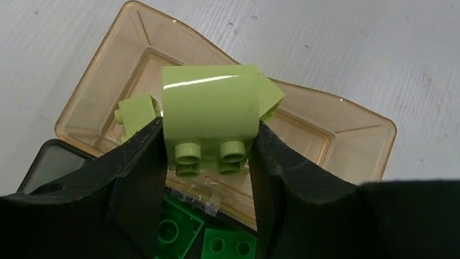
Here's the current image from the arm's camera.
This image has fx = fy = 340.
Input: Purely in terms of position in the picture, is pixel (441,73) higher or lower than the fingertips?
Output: In the picture, pixel (441,73) appears higher than the fingertips.
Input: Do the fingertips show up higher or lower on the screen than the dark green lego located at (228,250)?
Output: The fingertips are higher in the frame.
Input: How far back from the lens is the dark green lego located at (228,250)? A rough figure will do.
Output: I'd say 20 centimeters.
